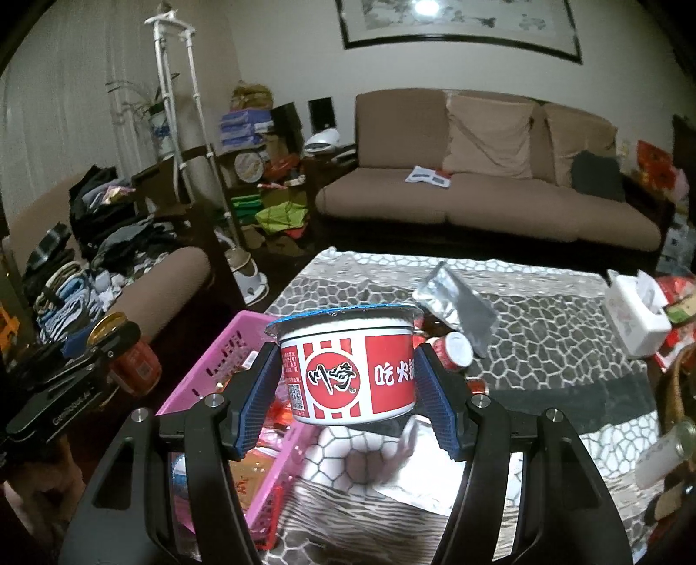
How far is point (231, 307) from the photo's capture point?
106.8 cm

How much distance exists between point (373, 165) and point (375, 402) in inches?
66.14

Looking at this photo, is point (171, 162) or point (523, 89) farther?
point (523, 89)

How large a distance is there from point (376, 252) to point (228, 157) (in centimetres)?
129.8

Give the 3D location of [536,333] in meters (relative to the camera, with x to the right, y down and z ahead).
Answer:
(0.361, 0.102, 0.410)

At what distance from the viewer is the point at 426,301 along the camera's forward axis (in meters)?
0.43

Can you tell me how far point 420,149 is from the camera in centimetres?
140.4

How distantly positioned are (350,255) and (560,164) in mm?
1410

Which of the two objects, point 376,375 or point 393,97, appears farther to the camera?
point 393,97

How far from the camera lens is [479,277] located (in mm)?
575

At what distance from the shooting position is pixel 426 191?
1.12m

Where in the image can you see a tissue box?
(635, 313)

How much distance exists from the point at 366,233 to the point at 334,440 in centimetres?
104.6

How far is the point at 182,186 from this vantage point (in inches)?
41.06

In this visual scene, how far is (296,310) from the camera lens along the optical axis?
574mm

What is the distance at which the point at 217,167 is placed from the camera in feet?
3.82

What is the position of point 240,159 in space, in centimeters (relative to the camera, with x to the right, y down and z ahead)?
(-73.1, -83.3, 163.3)

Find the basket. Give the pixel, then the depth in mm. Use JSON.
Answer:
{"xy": [205, 383], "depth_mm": 348}

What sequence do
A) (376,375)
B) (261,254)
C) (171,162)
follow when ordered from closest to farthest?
(376,375), (171,162), (261,254)
